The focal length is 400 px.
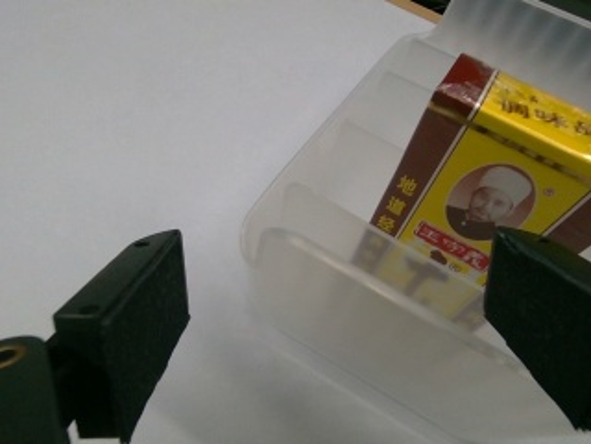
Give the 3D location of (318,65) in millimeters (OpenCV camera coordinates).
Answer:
(19, -128, 327)

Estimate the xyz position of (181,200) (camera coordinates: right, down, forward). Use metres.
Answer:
(-0.064, -0.012, 0.229)

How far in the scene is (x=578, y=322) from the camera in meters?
0.067

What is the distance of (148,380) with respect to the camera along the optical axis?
7.7 cm

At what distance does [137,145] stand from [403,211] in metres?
0.171

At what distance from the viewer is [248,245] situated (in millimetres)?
151

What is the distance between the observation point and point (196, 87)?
0.286 m

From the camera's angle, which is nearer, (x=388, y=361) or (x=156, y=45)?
(x=388, y=361)

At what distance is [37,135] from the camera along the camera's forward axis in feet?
0.779

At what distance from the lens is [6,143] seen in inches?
9.09

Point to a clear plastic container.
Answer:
(318, 174)

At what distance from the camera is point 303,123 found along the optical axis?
0.284 m

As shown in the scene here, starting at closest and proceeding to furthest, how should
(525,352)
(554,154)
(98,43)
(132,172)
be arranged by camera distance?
(525,352), (554,154), (132,172), (98,43)

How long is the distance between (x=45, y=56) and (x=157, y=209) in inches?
6.09

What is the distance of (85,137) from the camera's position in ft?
0.796

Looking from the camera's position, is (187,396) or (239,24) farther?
(239,24)

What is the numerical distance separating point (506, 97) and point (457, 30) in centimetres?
17.7

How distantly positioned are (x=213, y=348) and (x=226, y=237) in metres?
0.061
